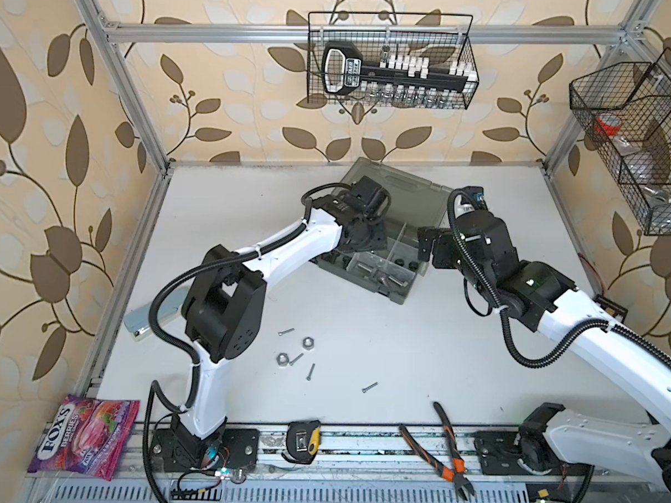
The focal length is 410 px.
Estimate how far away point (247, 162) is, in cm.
126.3
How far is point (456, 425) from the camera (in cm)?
77.9
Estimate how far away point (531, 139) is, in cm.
119.7
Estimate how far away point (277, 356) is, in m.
0.87
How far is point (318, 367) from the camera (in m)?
0.86
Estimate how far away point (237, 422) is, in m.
0.80
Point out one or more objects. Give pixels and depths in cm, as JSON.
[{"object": "yellow black tape measure", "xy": [306, 435], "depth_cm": 74.4}, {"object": "pile of silver nuts", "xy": [308, 342], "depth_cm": 88.6}]
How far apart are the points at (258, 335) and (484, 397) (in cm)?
51.5
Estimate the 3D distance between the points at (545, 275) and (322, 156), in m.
0.81
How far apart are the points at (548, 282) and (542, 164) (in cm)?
82.9
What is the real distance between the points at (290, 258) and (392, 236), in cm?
47.7
